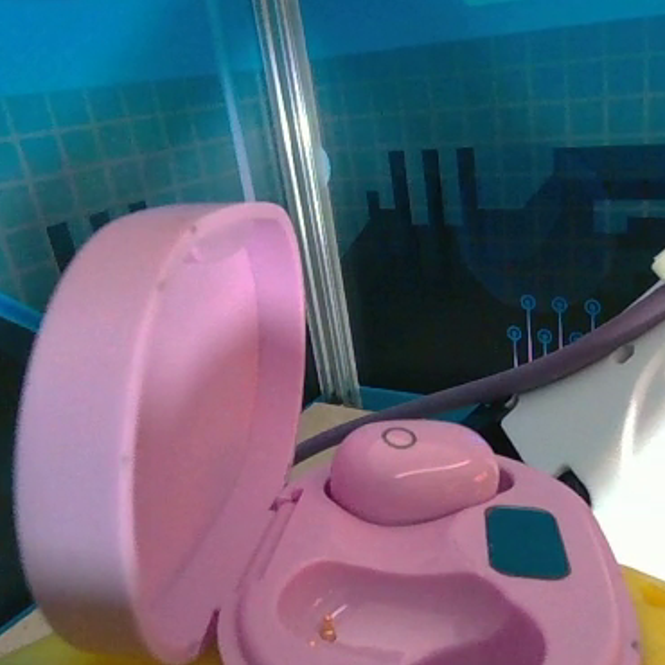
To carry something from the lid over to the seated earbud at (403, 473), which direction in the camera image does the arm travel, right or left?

right

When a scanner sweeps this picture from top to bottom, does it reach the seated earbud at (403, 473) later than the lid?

yes

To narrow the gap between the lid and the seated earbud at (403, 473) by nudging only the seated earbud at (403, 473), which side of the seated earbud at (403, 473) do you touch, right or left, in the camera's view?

right

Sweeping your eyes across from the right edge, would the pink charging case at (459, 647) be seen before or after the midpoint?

before

